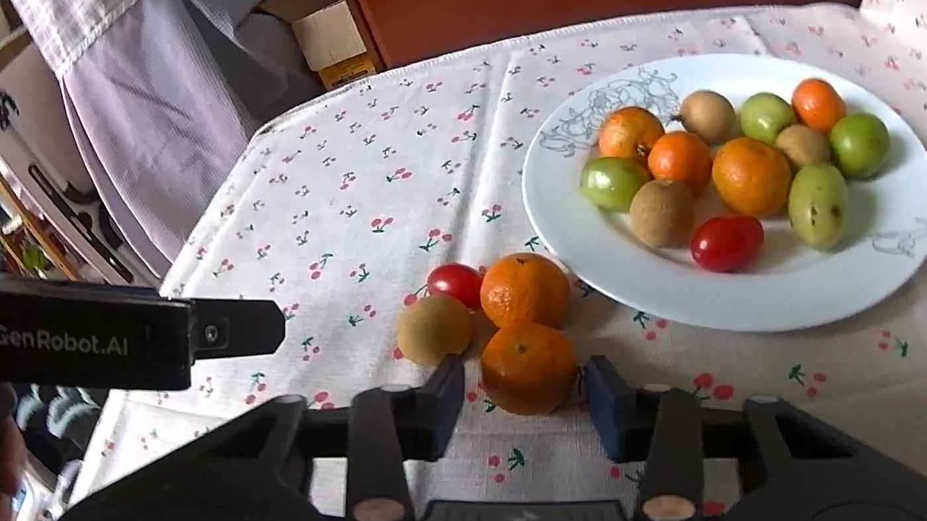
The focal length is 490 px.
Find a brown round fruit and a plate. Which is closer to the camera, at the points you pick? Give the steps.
Brown round fruit: at (663, 207), depth: about 18.7 cm
Plate: at (796, 284), depth: about 16.2 cm
Comparison: 16.2 < 18.7
Closer to the camera: plate
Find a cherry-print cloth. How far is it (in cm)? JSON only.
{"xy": [388, 180], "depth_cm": 30.0}
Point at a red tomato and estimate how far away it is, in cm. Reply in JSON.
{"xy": [726, 243], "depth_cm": 17.3}
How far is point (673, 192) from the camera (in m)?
0.19
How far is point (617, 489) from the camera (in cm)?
13.9
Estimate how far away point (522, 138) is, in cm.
28.7
